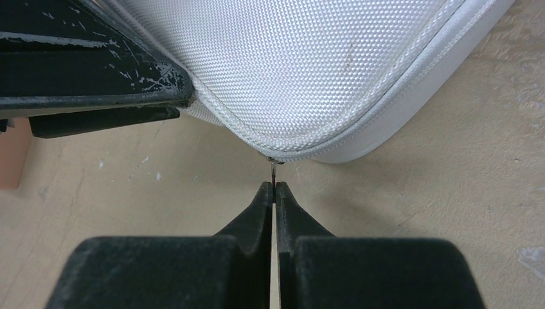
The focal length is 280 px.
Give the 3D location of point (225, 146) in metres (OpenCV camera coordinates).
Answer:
(-0.041, -0.010, 0.220)

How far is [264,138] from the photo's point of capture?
108 millimetres

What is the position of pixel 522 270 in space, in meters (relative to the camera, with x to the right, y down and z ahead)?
(0.132, 0.059, 0.148)

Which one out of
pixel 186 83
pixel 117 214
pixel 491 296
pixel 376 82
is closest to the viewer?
pixel 376 82

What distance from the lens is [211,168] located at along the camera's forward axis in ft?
0.728

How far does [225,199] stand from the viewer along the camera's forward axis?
0.702 ft

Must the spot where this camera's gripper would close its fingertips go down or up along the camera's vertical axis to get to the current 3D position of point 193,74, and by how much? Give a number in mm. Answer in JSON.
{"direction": "up", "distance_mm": 53}

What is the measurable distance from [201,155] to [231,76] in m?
0.123

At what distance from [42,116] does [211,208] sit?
0.391 feet

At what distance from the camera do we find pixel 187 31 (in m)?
0.127

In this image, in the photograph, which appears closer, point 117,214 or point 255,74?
point 255,74

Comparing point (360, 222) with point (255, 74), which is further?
point (360, 222)

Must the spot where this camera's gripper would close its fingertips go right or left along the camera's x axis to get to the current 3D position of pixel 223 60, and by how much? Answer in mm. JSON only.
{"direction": "left", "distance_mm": 21}

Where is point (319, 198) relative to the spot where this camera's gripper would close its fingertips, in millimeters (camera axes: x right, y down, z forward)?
(30, 12, 40)

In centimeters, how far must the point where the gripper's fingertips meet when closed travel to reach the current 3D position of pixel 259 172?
6.0

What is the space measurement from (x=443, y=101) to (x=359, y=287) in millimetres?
177

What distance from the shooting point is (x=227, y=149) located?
21.9 cm

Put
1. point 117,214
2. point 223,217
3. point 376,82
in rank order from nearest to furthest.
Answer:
point 376,82
point 223,217
point 117,214

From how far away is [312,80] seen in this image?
0.102 m

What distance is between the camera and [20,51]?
0.092 meters

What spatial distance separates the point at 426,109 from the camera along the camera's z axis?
0.575ft

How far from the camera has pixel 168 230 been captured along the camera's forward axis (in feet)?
0.750

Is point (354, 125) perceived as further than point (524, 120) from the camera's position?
No

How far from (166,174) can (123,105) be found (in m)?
0.136

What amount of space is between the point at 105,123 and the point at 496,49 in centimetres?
23.7

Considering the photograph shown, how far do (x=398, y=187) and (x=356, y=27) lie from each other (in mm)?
112

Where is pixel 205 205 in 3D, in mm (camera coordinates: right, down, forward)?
(-56, 36, 219)
